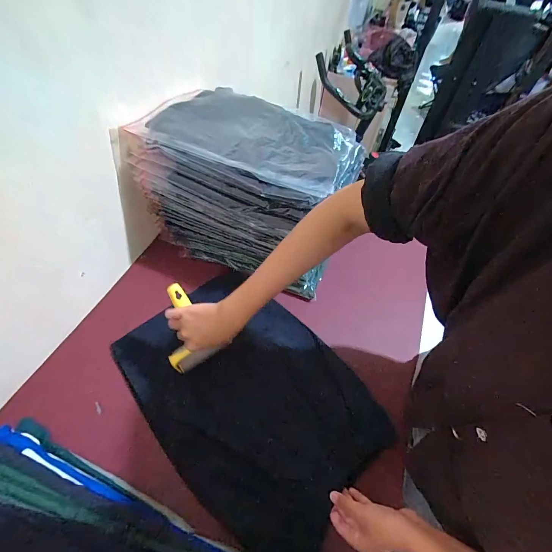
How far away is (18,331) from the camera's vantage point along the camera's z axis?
530 millimetres

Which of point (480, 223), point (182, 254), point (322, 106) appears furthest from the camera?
point (322, 106)

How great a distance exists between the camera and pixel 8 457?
39.6cm

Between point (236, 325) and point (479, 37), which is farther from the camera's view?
point (479, 37)

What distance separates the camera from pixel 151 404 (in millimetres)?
515

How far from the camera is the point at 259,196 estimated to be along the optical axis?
0.506 metres

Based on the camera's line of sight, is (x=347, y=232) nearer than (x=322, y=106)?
Yes

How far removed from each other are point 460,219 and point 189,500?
1.664ft

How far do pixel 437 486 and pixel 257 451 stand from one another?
264 millimetres

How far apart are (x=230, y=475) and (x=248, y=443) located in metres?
0.052

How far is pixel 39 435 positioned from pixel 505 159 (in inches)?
26.88

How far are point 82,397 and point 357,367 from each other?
0.492 meters

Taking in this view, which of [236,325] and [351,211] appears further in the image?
[236,325]

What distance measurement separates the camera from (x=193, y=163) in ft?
1.713

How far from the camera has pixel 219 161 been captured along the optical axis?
501mm

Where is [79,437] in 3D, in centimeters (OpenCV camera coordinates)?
(-31.4, 25.7, 48.6)

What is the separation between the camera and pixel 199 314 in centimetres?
45.4

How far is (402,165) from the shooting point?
297 mm

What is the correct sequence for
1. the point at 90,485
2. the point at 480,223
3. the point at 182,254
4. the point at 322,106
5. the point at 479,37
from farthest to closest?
the point at 479,37 > the point at 322,106 > the point at 182,254 > the point at 90,485 > the point at 480,223

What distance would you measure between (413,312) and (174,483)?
0.586 m

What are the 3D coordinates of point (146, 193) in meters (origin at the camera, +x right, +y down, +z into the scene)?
(-0.264, -0.168, 0.618)

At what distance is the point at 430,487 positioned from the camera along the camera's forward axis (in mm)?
391

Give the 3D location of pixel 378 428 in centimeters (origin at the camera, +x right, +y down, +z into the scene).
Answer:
(17.4, 26.0, 51.8)
